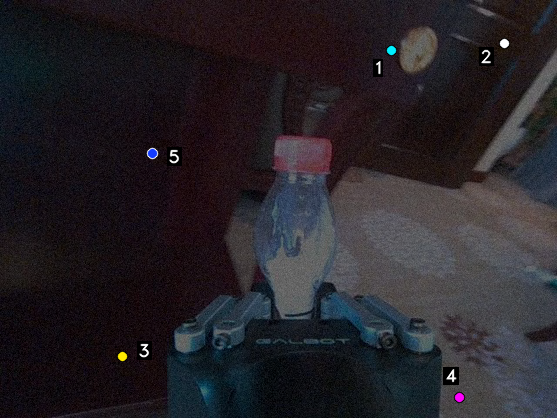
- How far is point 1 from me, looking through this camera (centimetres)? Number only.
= 34.4
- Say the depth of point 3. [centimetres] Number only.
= 59.0
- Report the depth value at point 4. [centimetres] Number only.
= 81.0
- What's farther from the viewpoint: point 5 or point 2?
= point 2
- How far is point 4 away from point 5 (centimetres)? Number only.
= 90.6
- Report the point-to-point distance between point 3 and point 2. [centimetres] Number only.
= 202.1
